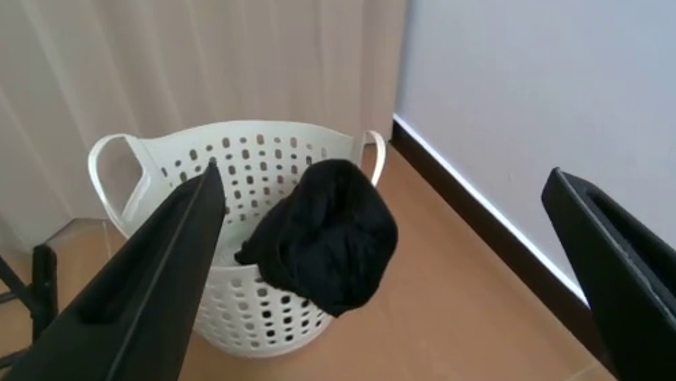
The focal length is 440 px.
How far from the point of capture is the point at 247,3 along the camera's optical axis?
921mm

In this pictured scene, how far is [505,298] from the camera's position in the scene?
3.170 ft

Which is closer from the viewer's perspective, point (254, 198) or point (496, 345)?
point (496, 345)

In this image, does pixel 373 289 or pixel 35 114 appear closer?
pixel 373 289

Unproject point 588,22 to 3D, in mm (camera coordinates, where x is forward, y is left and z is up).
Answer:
(692, -398, 266)

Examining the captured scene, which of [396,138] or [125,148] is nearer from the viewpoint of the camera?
[125,148]

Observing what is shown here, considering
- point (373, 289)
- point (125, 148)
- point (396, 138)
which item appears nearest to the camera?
point (373, 289)

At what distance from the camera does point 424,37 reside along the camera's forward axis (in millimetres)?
1080

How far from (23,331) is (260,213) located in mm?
531

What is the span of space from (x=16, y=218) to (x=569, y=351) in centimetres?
119.9

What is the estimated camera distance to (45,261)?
3.288 ft

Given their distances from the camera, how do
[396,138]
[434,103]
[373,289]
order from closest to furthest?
[373,289]
[434,103]
[396,138]

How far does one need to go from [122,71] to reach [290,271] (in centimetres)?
59.8

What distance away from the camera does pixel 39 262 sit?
3.270 feet

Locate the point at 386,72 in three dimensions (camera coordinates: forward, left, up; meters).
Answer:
(1.193, -0.133, 0.315)

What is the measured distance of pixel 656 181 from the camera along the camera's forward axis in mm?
664

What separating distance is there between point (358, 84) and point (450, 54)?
27.3 centimetres

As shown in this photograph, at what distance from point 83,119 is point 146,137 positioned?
14.6 centimetres

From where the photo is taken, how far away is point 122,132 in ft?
3.213

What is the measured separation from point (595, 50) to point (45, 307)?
112.1 cm

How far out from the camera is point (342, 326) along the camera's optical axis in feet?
2.983

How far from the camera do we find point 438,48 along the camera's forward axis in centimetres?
105.0

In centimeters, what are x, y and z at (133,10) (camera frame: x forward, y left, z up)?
(81.1, 36.5, 32.3)
